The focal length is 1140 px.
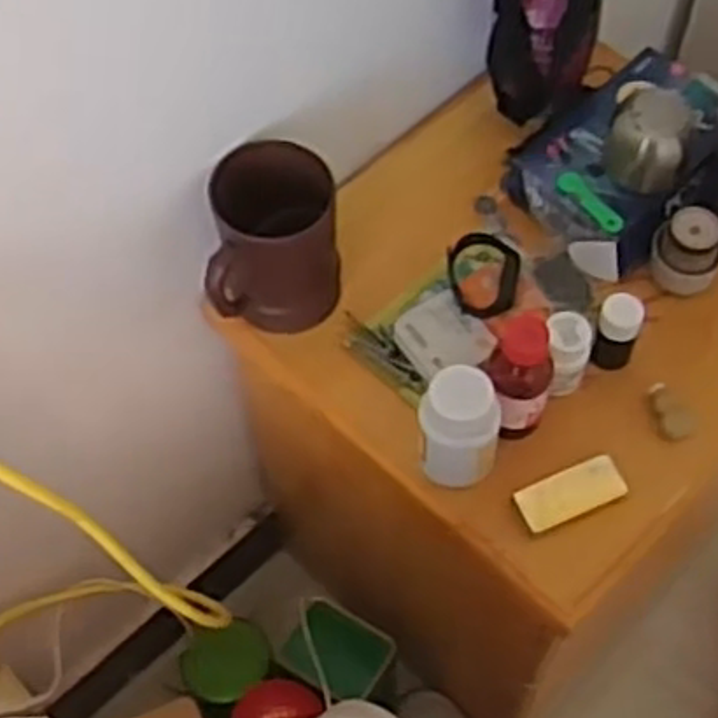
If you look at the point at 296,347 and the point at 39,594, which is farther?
the point at 39,594

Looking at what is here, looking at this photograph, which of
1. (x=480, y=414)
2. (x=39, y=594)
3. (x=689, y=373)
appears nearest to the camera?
(x=480, y=414)

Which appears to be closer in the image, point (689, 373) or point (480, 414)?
point (480, 414)

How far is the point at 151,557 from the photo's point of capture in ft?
3.880

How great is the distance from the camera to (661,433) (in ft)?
2.621

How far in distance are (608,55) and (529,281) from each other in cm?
25.2

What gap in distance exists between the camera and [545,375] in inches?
29.70

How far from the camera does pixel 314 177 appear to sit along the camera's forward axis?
77.9 centimetres

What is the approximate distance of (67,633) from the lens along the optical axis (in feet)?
3.736

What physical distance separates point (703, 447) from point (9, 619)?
564 mm

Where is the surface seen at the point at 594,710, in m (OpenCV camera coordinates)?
(0.307, 0.456, 1.424)

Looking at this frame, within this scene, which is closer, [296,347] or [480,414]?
[480,414]

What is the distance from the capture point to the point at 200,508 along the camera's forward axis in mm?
1189

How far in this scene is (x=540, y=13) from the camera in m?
0.872

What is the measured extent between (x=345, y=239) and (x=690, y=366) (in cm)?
27.3

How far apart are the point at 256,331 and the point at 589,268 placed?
252 mm

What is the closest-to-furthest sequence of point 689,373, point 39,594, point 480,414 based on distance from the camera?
point 480,414 → point 689,373 → point 39,594

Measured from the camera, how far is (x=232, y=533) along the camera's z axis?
1202mm

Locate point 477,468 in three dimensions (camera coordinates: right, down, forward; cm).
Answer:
(8.0, 7.5, 76.4)

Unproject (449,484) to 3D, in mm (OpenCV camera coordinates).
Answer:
(63, 87, 784)

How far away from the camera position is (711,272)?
2.777 ft

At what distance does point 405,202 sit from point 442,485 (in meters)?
0.241

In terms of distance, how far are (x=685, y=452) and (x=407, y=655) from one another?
50.2 centimetres
